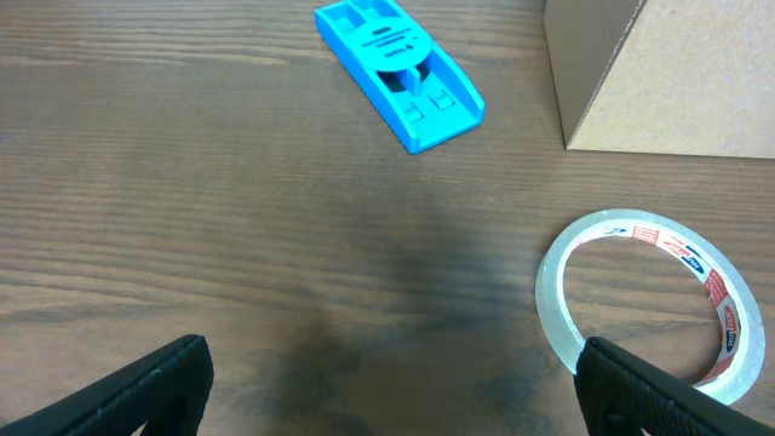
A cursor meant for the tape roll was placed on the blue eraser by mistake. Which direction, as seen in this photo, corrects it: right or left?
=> Right
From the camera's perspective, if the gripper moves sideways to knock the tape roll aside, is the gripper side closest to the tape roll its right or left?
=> Right
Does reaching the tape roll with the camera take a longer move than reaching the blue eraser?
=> No
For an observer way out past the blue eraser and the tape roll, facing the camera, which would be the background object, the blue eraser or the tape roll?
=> The tape roll
